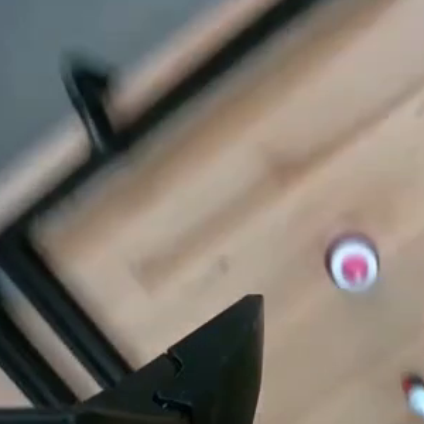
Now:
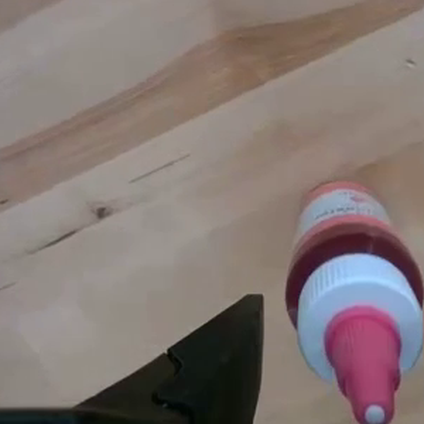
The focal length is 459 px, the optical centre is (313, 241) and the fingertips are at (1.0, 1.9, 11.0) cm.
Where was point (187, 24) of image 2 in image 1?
[252, 168]
